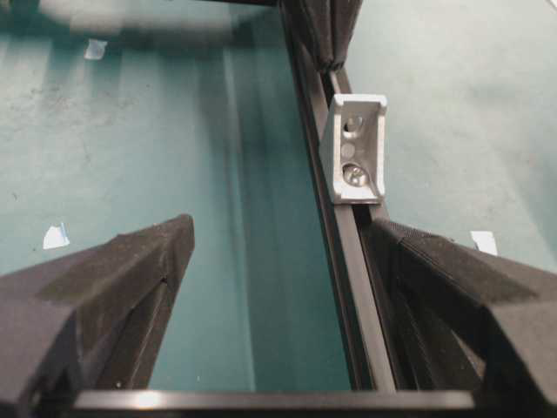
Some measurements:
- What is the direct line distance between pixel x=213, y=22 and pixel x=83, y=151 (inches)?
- That's roughly 5.0 in.
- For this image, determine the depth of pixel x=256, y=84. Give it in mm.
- About 294 mm.
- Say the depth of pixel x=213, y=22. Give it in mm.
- Around 326 mm.
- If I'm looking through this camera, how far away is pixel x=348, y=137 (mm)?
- Depth: 202 mm.
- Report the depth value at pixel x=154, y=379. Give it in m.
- Roughly 0.185 m.
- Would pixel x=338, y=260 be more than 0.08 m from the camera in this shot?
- yes
